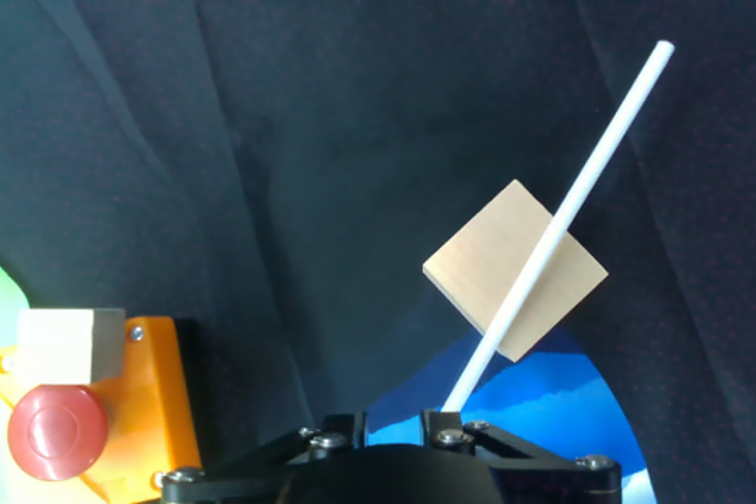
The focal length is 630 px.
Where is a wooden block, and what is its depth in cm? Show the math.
Pixel: (70, 340)
Opposite edges: (70, 310), (70, 384)
Span in pixels = 384 − 310 = 74 px
True span ≈ 2.9 cm
Depth = focal length × true span ÷ span in pixels = 630 × 2.9 ÷ 74 = 24.7 cm
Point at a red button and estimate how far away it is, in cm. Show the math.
Pixel: (58, 429)
Opposite edges: (9, 433), (107, 433)
Span in pixels = 107 − 9 = 98 px
True span ≈ 3.8 cm
Depth = focal length × true span ÷ span in pixels = 630 × 3.8 ÷ 98 = 24.4 cm
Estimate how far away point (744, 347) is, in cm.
33.4
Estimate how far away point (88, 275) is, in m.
0.344
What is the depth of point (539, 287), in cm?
28.3
